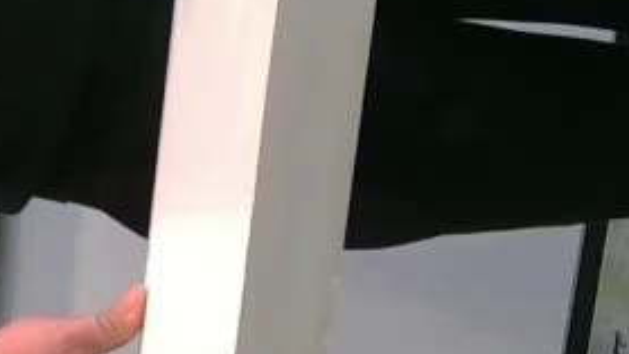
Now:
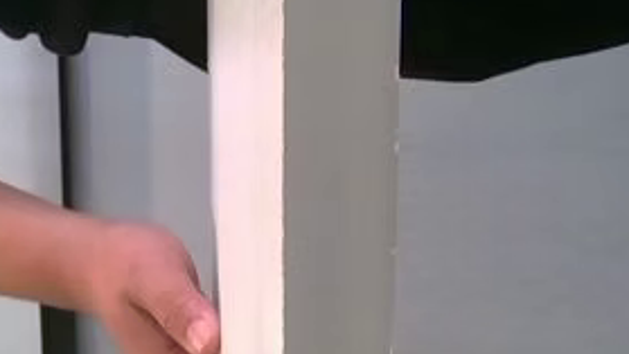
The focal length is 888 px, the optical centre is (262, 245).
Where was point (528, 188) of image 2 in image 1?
[442, 294]
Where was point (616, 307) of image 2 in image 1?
out of view
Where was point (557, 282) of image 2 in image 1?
out of view
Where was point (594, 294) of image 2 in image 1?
out of view
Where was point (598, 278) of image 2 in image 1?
out of view
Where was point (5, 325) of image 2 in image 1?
out of view
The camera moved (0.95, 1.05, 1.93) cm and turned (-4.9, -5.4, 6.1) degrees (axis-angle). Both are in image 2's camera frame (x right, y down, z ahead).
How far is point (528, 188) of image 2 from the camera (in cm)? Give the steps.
In image 1: (442, 294)
Lens distortion: small
Corrected for the turn = (442, 294) rotated by (4.9, 5.4, -6.1) degrees = (531, 194)
Parallax in y = 194 - 188 = 6 px, too small to triangulate
Estimated depth ≈ 142.7 cm
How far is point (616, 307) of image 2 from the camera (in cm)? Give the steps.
In image 1: out of view, so can't triangulate
Estimated depth ≈ 148.3 cm
